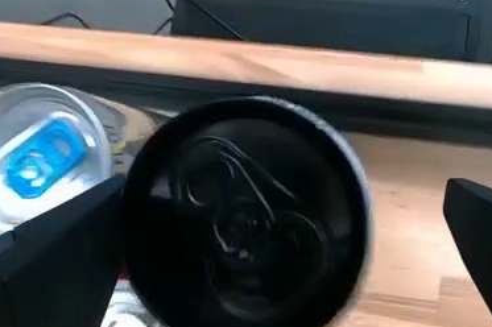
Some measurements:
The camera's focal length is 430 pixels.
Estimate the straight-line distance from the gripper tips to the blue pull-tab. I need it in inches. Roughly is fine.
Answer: 3
